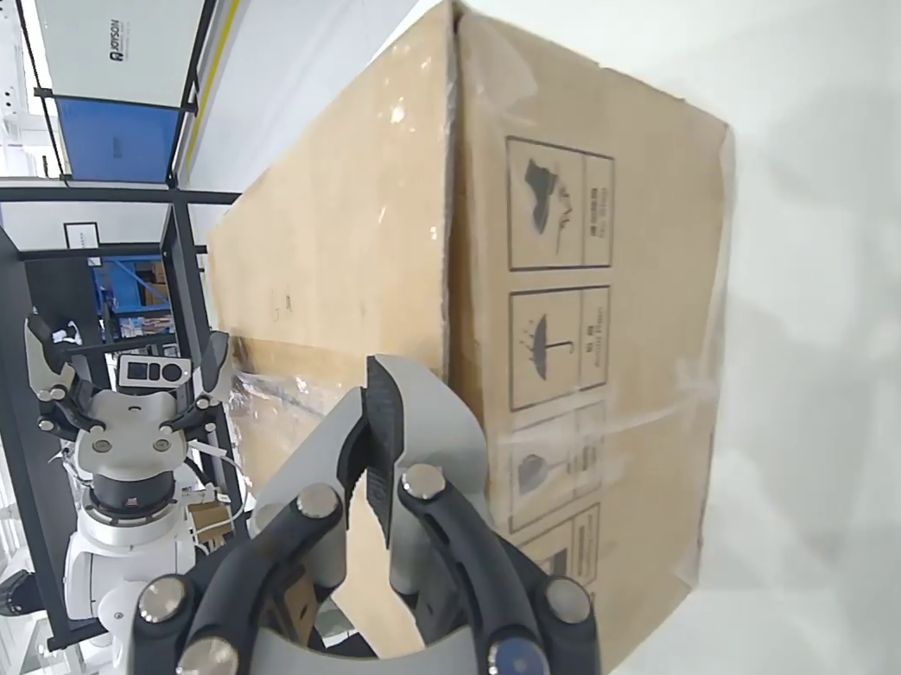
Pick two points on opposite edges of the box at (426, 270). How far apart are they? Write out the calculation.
Actual size ~ 25.8 cm
Edges: (257, 181), (714, 422)
Size in pixels = sqrt((714 - 257)**2 + (422 - 181)**2) = 517 px
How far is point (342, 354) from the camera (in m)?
0.169
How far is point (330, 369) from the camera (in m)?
0.181
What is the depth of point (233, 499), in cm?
77.5
